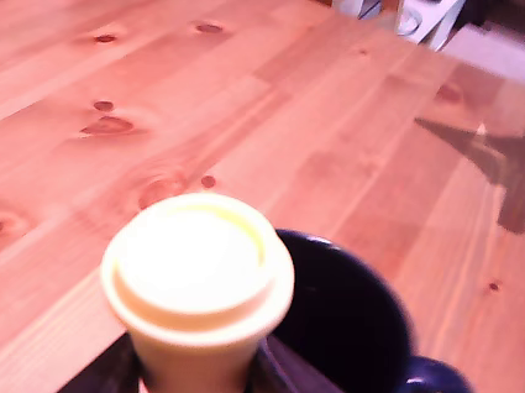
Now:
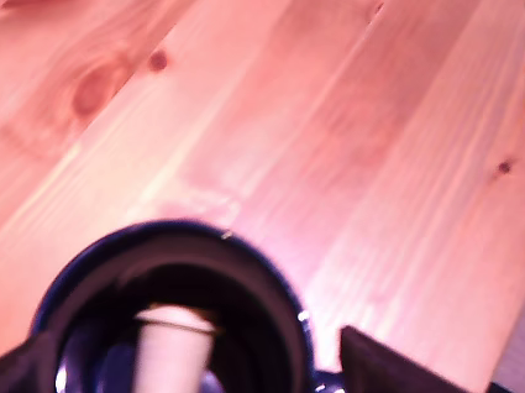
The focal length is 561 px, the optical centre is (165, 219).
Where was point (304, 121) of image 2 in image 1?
[330, 236]
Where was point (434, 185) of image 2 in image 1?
[441, 294]
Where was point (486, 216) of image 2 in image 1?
[487, 321]
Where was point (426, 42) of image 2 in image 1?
[416, 195]
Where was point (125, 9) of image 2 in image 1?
[180, 144]
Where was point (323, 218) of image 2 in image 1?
hidden
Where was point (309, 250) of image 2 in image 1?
hidden
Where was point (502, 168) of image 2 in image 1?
[491, 287]
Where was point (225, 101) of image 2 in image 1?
[264, 215]
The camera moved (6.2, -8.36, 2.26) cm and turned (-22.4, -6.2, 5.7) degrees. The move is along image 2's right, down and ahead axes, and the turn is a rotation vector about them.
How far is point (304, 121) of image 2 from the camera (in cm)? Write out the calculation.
In image 1: (330, 236)
Lens distortion: small
With the camera's turn undone = (330, 236) rotated by (22.4, 6.2, -5.7) degrees = (404, -19)
Disparity in y = -19 - 121 = -140 px
Pixels from centre = -19 - 219 = -238 px
Depth = (focal length · move down - pixels from centre · move ahead) / disparity = (561 · (-8.36) - (-238) · 2.26) / (-140) = (-4689.96 - (-537.88)) / (-140) = -4152.08 / (-140) = 29.7 cm
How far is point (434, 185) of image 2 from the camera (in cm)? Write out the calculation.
In image 1: (441, 294)
Lens distortion: small
With the camera's turn undone = (441, 294) rotated by (22.4, 6.2, -5.7) degrees = (529, 34)
Disparity in y = 34 - 185 = -151 px
Pixels from centre = 34 - 219 = -185 px
Depth = (focal length · move down - pixels from centre · move ahead) / disparity = (561 · (-8.36) - (-185) · 2.26) / (-151) = (-4689.96 - (-418.1)) / (-151) = -4271.86 / (-151) = 28.3 cm
